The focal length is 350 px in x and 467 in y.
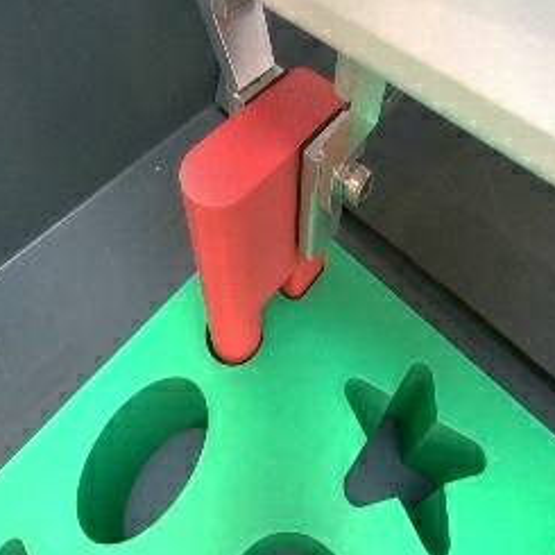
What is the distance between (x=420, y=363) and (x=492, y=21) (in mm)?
117

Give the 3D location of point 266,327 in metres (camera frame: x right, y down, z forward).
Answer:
(-0.005, 0.017, 0.163)

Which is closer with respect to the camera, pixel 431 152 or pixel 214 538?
pixel 214 538

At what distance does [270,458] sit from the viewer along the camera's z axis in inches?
5.34

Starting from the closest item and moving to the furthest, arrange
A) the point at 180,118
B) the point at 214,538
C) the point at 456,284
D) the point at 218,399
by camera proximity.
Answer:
the point at 214,538
the point at 218,399
the point at 456,284
the point at 180,118

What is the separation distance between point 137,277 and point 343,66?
0.580 ft

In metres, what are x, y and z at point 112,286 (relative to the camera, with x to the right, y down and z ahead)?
(-0.110, 0.005, 0.232)

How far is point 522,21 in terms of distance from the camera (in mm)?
60

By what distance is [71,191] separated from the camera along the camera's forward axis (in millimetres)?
261

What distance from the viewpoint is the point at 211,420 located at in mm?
143

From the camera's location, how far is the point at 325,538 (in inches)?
4.85

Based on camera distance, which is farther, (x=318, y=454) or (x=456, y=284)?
(x=456, y=284)

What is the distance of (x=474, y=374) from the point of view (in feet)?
0.508

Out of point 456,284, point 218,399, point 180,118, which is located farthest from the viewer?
point 180,118

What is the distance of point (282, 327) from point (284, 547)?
2.63 inches

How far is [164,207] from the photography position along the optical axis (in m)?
0.266

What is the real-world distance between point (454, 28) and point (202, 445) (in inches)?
6.59

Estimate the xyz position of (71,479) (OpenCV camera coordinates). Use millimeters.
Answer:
(-79, 58, 131)

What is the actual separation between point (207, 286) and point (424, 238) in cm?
16.6

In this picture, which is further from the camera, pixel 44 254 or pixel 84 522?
pixel 44 254

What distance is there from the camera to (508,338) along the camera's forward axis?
213 millimetres

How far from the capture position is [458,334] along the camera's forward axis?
0.717ft

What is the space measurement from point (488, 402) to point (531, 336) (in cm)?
8.4
